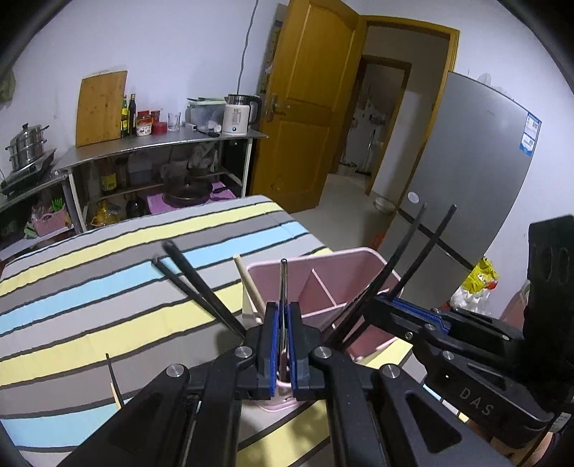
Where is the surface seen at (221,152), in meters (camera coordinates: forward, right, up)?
(1.443, -0.453, 0.714)

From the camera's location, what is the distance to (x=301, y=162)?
64.79 inches

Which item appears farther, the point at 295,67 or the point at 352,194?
the point at 352,194

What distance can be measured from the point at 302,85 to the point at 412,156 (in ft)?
5.81

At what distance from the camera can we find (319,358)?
0.08 metres

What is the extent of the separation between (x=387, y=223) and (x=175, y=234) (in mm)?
2374

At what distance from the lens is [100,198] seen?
0.96 meters

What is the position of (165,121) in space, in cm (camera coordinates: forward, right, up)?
(108.4, -76.2, 82.9)

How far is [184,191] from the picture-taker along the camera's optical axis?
3.779 feet

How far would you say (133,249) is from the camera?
33.7 cm

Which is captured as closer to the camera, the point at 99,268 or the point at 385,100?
the point at 99,268

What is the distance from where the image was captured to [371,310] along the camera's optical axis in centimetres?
13.2

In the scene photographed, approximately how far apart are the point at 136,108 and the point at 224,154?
29.50 inches

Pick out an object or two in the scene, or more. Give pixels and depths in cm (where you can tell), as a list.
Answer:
- thin metal utensil handle (282, 284)
- striped tablecloth (90, 287)
- wooden door (309, 108): 134.2 cm
- wooden handle (249, 284)
- grey fridge (477, 180)
- steel shelf (161, 144): 83.3 cm

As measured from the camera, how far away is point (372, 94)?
9.021 feet

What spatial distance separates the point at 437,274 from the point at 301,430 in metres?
1.00

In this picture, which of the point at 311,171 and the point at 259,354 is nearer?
the point at 259,354

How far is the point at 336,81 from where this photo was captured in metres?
1.30
